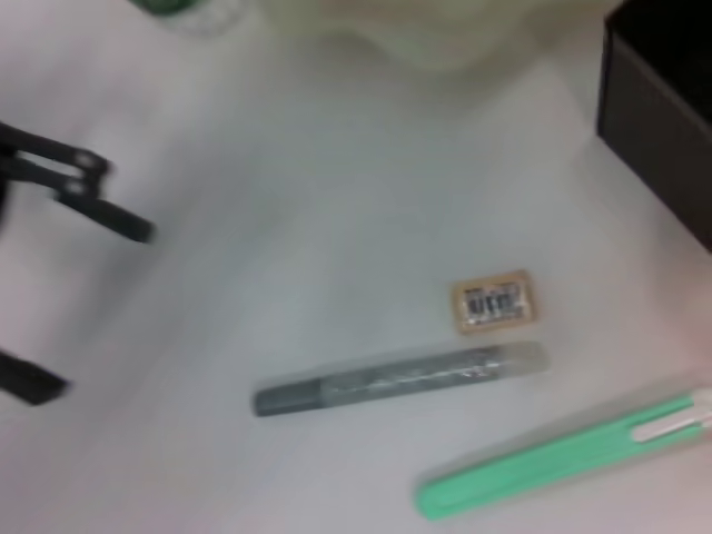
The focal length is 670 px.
Work out how far pixel (569,477) is from the camera's viewpoint. In metres, please. Reply in plain English.
Close to 0.273 meters.
Can you tell how far pixel (403,434) is from the camera, in metres? Reply in plain English.
Depth: 0.296 meters.
I want to know how far pixel (219,507) is from the camera. In metres, please. Reply in plain English.
It's roughly 0.317 meters from the lens.
From where this photo was taken, how far away is pixel (336,391), in metres? Reply in plain English.
It's roughly 0.301 meters from the lens.
